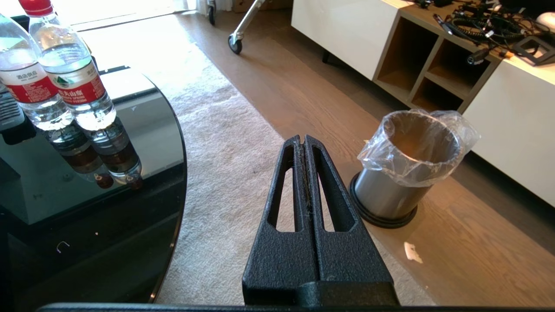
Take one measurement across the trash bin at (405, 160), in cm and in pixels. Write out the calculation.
Actual span ≈ 18.3 cm
Edges: (374, 134), (433, 184)
Span in pixels = sqrt((433 - 374)^2 + (184 - 134)^2) = 77 px
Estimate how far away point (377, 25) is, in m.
1.111
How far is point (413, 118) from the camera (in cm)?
79.9
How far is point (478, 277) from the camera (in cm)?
81.5
